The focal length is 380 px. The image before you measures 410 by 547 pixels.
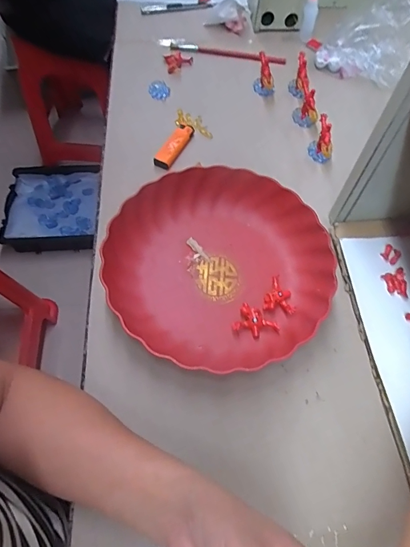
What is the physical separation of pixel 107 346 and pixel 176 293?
0.314ft

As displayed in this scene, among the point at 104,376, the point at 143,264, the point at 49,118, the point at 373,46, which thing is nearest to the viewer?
the point at 104,376

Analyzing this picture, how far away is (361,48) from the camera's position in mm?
610

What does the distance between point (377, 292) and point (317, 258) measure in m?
0.080

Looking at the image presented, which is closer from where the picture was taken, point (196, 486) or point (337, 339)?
point (196, 486)

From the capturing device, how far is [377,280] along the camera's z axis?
0.432 meters

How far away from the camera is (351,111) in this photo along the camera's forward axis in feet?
2.166

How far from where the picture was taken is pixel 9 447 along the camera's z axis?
0.304m

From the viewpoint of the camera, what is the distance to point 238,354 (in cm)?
40.0

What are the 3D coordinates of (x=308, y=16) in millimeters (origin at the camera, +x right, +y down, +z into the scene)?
(176, -436, 640)

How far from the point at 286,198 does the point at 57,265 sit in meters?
1.112

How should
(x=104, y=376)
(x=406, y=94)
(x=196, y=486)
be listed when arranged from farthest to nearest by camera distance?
1. (x=104, y=376)
2. (x=406, y=94)
3. (x=196, y=486)

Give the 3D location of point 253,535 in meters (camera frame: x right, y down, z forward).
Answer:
(0.030, 0.160, 0.228)

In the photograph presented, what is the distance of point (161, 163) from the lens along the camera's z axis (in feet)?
1.705

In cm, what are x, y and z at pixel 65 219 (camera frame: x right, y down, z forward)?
(-51.7, -19.9, 139.4)

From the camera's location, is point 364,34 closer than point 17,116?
Yes

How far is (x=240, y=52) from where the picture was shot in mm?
657

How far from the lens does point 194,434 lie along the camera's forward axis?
36.3 cm

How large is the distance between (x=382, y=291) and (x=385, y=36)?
17.46 inches

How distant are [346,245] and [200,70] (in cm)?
41.1

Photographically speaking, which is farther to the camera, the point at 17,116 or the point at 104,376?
the point at 17,116

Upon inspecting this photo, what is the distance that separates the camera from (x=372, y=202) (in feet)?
1.446

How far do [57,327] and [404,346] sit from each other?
1157 mm
